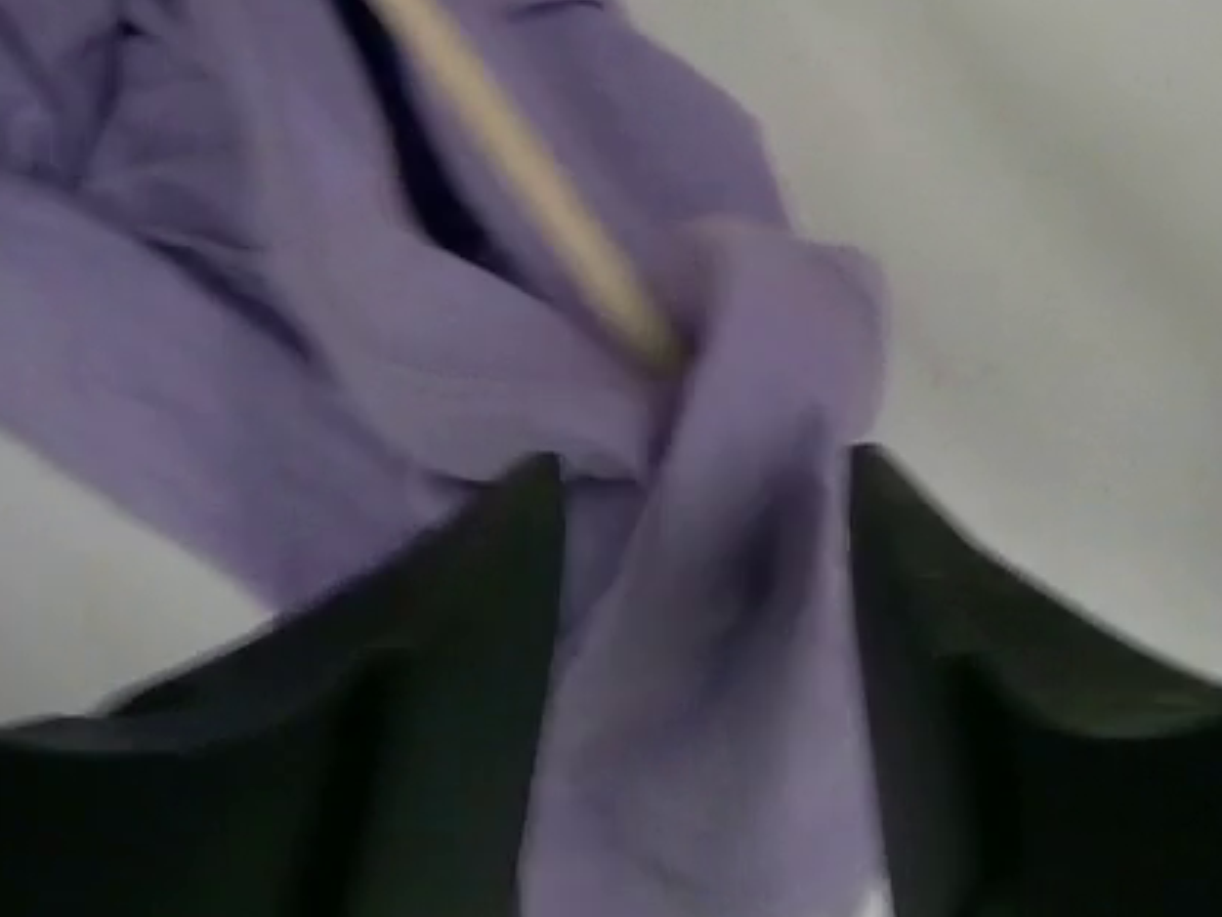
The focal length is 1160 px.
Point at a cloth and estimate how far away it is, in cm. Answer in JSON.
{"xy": [127, 183], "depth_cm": 34.2}
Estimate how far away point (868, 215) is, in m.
0.398
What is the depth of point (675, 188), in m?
0.353
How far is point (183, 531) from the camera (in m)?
0.311
